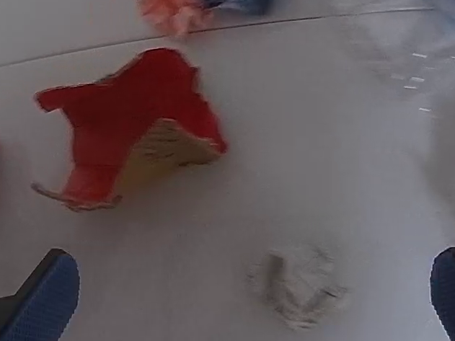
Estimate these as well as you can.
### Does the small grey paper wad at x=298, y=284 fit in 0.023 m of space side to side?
no

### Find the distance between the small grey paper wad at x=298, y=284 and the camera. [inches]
approx. 7.7 in

